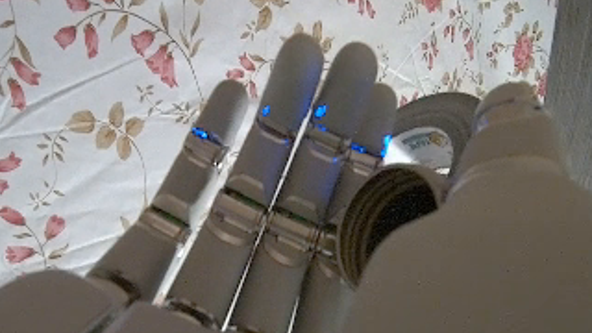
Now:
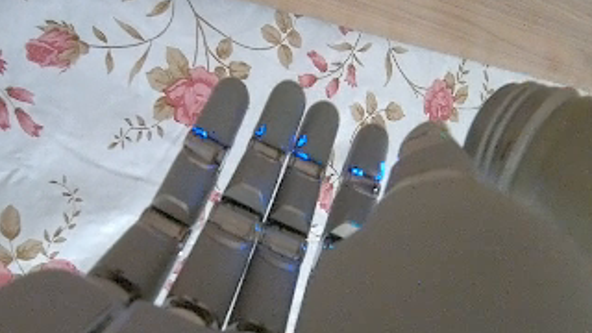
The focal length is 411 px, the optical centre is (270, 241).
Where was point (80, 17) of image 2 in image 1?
out of view
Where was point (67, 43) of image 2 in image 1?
out of view
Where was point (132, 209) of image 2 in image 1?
out of view
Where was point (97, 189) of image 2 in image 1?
out of view
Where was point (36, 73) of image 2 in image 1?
out of view
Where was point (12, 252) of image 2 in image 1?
out of view
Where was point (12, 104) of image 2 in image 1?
out of view
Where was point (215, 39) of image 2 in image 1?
out of view
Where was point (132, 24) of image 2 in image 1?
out of view
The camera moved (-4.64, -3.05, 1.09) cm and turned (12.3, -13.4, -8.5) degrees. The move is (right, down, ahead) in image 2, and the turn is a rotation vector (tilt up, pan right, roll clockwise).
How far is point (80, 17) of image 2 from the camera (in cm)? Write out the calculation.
Match in image 1: out of view, so can't triangulate
Depth ≈ 35.1 cm
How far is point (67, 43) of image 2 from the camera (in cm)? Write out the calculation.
Match in image 1: out of view, so can't triangulate
Depth ≈ 35.1 cm
